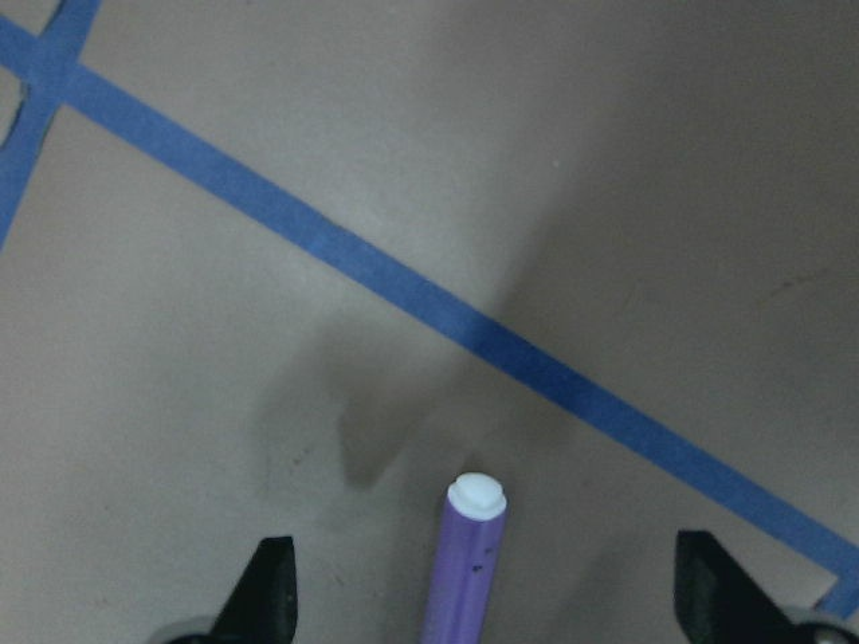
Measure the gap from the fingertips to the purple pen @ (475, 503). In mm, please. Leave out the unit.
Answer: 14
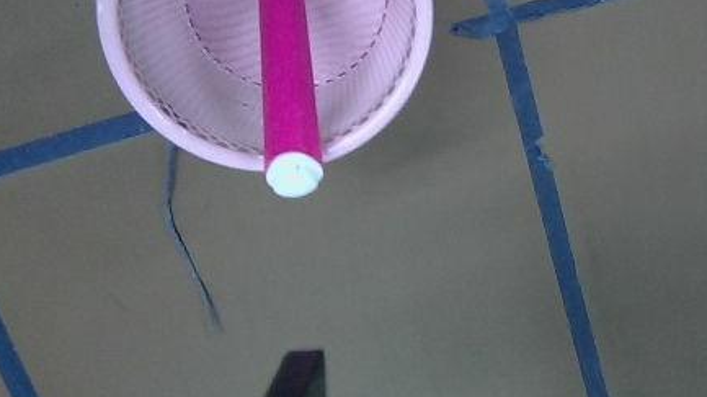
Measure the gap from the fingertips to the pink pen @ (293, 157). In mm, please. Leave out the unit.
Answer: 83
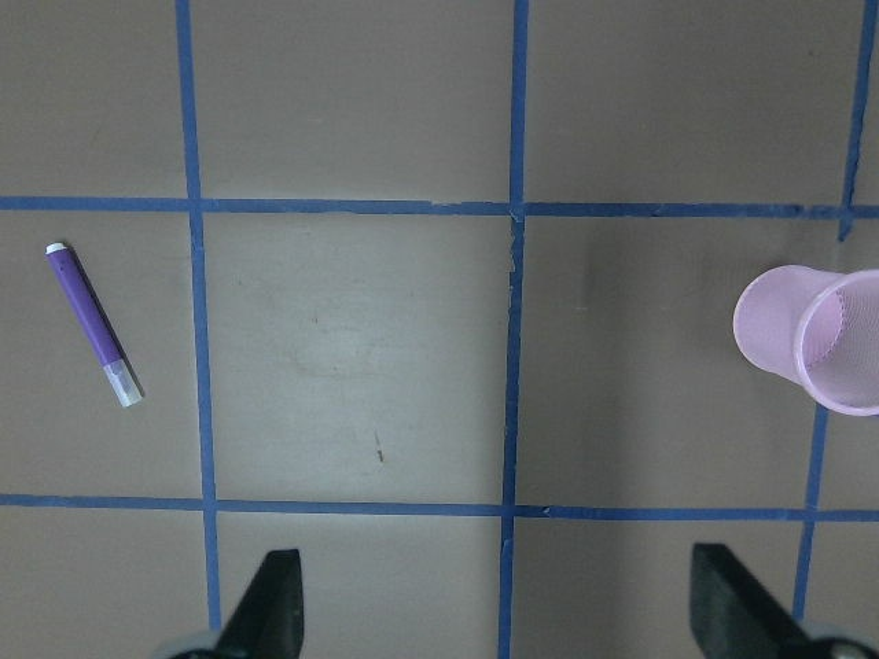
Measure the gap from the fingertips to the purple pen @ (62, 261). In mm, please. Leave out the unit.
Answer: 445
